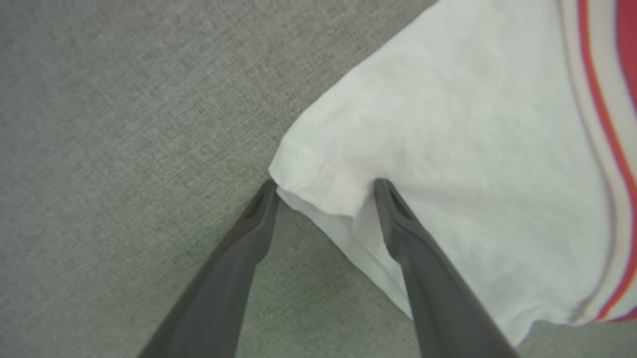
what is distance of pixel x=193, y=130 to the camera
Reply in plain English.

Pixel x=193, y=130 is at a depth of 9.1 cm.

I want to know how far pixel x=178, y=157 is from the camera. Reply in plain English.

Pixel x=178, y=157 lies at roughly 9.4 cm from the camera.

depth of pixel x=61, y=217
Reply in plain English.

The z-distance from the camera to pixel x=61, y=217 is 10.1 cm.

